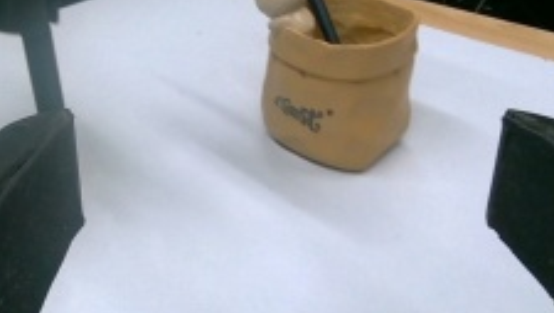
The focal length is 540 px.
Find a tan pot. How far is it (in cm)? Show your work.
Position in the image: (336, 99)
Edge pixels: (268, 71), (407, 89)
Size in the image = √((407 - 268)² + (89 - 71)²) = 140 px
Actual size ≈ 7.4 cm
Depth = focal length · actual size / size in the image = 540 · 7.4 / 140 = 28.5 cm
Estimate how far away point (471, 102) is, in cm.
34.6
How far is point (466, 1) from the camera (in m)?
1.855
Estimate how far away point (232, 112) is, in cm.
35.7
